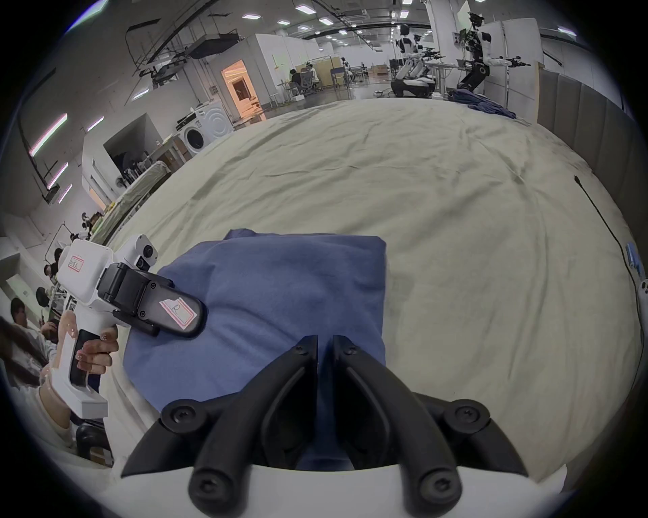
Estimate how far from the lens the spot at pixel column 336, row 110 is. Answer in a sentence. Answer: Along the camera's viewing axis, the spot at pixel column 336, row 110 is 583 millimeters out.
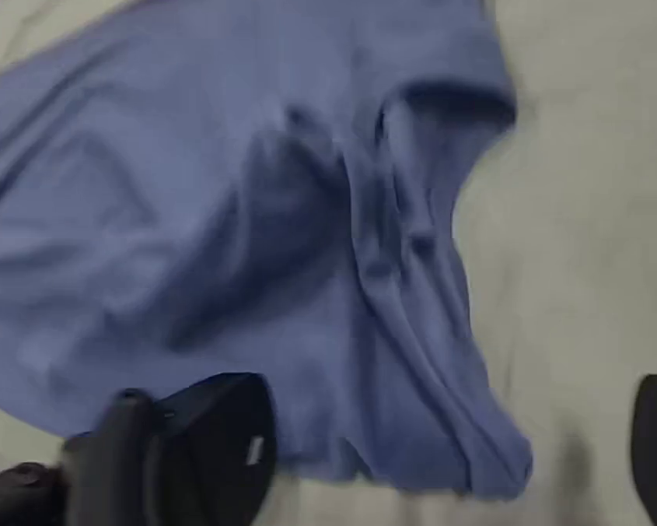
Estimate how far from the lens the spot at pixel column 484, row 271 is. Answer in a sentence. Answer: Along the camera's viewing axis, the spot at pixel column 484, row 271 is 173 millimeters out.
